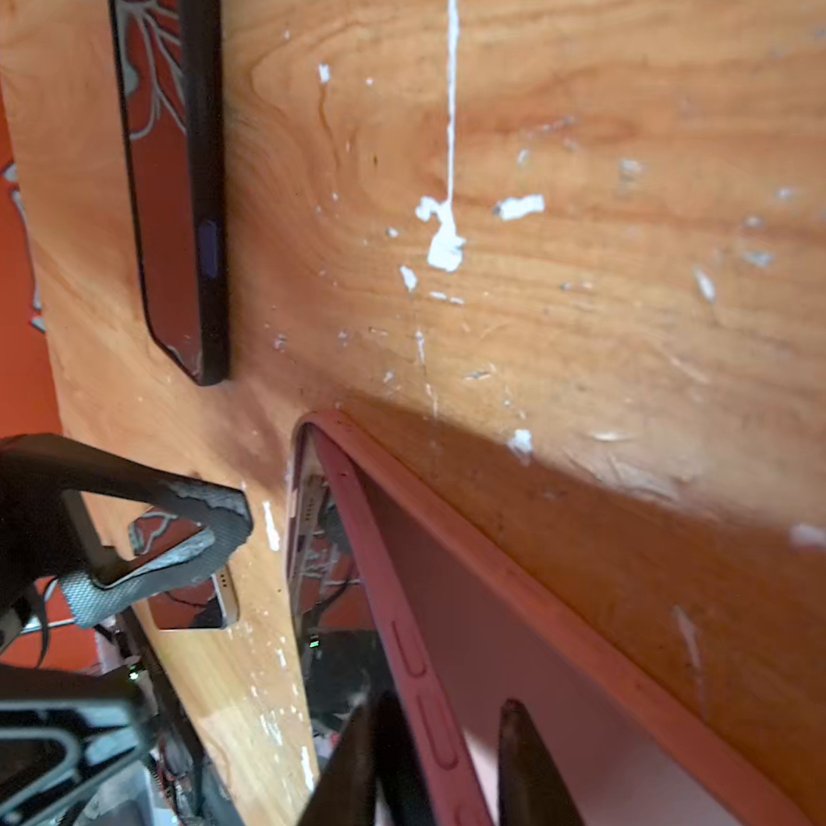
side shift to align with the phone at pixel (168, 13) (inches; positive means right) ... -3.3
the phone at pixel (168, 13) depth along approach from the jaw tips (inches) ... 5.6
